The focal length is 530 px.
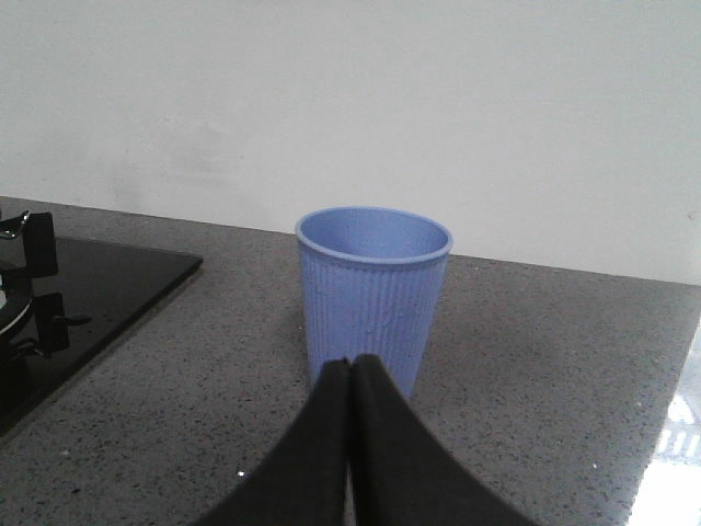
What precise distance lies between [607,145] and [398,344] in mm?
345

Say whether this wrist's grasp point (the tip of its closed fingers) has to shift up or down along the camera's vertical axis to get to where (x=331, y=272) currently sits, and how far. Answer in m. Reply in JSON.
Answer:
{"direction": "up", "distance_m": 0.022}

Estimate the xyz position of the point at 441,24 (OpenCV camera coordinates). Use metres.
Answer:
(0.079, -0.204, 0.486)

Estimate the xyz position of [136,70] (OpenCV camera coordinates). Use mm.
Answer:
(-222, -184, 550)

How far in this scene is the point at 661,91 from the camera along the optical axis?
18.58 inches

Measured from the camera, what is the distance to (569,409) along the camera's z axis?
1.066 ft

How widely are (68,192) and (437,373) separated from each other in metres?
0.483

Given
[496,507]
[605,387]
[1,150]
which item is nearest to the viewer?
[496,507]

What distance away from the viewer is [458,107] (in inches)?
20.05

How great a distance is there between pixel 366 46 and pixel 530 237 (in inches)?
9.72

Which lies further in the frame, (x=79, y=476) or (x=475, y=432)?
(x=475, y=432)

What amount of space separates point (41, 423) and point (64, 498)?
5.9cm

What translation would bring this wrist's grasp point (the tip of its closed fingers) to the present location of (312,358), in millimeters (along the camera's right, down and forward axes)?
(-23, 26, 172)

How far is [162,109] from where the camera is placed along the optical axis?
0.559m

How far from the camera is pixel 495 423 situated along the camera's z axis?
30.7 centimetres

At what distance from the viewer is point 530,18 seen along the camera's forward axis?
1.543 ft

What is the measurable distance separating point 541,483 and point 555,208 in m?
0.322

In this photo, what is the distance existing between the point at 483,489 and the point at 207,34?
54.1 centimetres

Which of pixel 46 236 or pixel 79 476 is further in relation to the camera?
pixel 46 236

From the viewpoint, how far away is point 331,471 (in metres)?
0.072

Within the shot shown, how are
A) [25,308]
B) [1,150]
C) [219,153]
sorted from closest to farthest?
[25,308]
[219,153]
[1,150]

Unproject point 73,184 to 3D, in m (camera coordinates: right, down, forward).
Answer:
(-0.316, -0.075, 0.608)

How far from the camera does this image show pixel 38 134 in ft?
1.945

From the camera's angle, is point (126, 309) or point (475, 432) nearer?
point (475, 432)

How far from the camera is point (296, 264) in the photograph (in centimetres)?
50.0

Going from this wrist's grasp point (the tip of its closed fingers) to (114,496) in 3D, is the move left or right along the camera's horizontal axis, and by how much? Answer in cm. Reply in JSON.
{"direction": "left", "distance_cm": 10.8}

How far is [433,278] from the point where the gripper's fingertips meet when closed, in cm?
14.7
